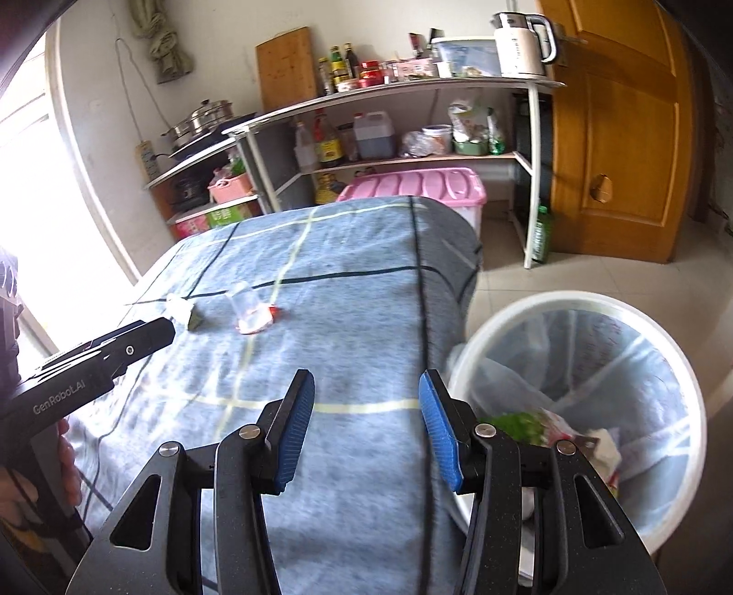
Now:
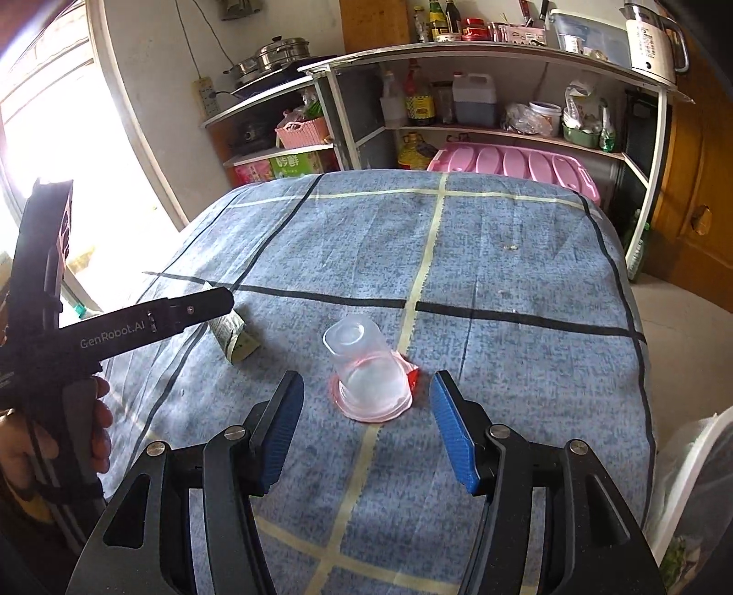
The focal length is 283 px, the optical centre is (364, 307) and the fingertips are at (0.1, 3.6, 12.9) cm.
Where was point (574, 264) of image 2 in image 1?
[382, 240]
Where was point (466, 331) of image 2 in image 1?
[304, 287]
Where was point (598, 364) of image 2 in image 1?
[381, 285]
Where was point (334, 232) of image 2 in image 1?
[244, 257]
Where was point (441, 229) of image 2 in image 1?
[303, 242]
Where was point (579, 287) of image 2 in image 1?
[377, 251]
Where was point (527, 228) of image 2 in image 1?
[357, 228]
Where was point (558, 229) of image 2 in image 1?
[379, 223]
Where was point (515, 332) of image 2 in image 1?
[330, 282]
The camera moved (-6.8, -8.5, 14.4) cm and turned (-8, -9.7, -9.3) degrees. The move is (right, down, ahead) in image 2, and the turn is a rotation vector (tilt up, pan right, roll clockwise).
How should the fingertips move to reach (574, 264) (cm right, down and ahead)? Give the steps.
In image 1: (382, 240)
Lens distortion: too large to triangulate
Depth ~ 17.2 cm
Right of the camera ~ 16.3 cm
Down from the camera ~ -3.4 cm
Offset = (right, down, depth) - fingertips = (16.3, -3.4, 17.2) - (0.1, 3.6, 12.9) = (16.2, -7.0, 4.3) cm
Would the fingertips close on that exact spot? no
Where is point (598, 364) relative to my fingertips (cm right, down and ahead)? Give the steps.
In image 1: (381, 285)
Lens distortion: too large to triangulate
Depth ~ 11.9 cm
Right of the camera ~ 13.5 cm
Down from the camera ~ 3.3 cm
Offset = (right, down, depth) - fingertips = (13.5, 3.3, 11.9) - (0.1, 3.6, 12.9) = (13.4, -0.3, -1.0) cm
Would the fingertips close on that exact spot? no
